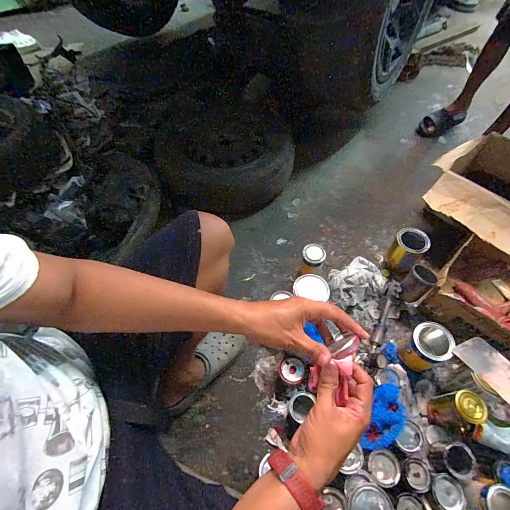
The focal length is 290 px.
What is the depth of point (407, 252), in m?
0.965
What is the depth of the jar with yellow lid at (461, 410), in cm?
73.6
